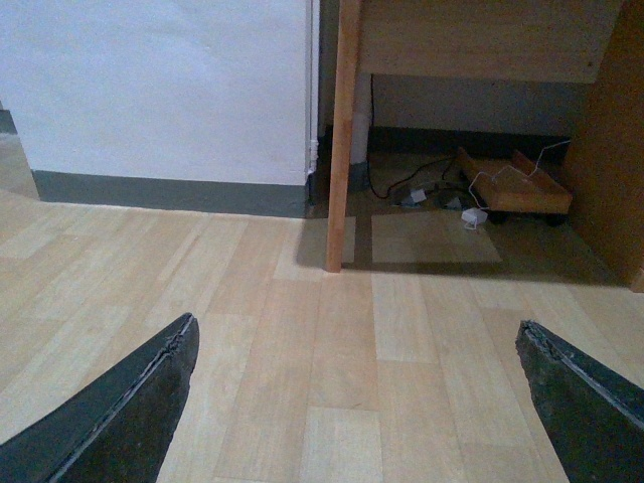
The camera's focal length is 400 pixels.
less depth (point <361, 388> vs point <605, 315>)	Point <361, 388>.
point <325, 357> depth value	0.79 metres.
point <438, 406> to point <594, 333> dist	0.43 metres.
depth of point <368, 253>	1.10 metres.
point <368, 253> distance from point <361, 272>	0.09 metres.
line length point <361, 388> to point <325, 357>	0.10 metres.
point <438, 406>-point <361, 272> closer to camera	Point <438, 406>.
